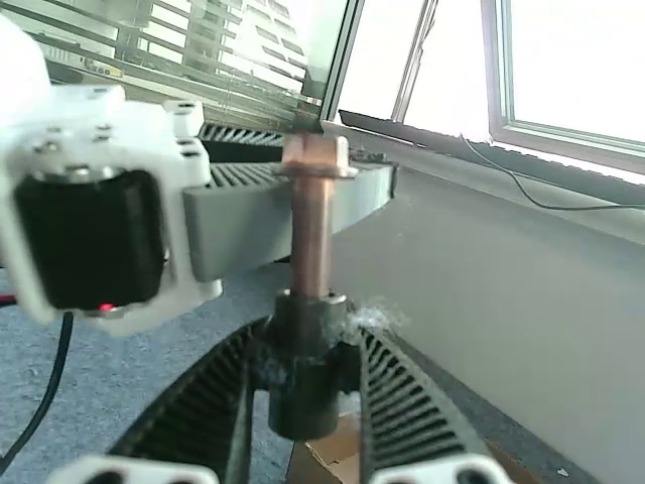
> Find the distance between the bolt near x=314, y=232 and pixel x=118, y=50. Give it in millimeters.
598
> Depth-wise, which is further back, pixel x=118, y=50 or the sleeve near x=307, y=383?
pixel x=118, y=50
> How far apart are pixel x=231, y=188 and the sleeve near x=307, y=383 in real space, point to point, in millimeters?
49
> Find the real distance, not the image one, between pixel x=74, y=267 and pixel x=229, y=68. Give it in millimeters.
634
> How far into the scene is pixel x=519, y=290, counting from the camera, in millimeters?
527
> Taking depth into account, what's the distance between pixel x=519, y=290 and pixel x=28, y=168, in millimeters?
517
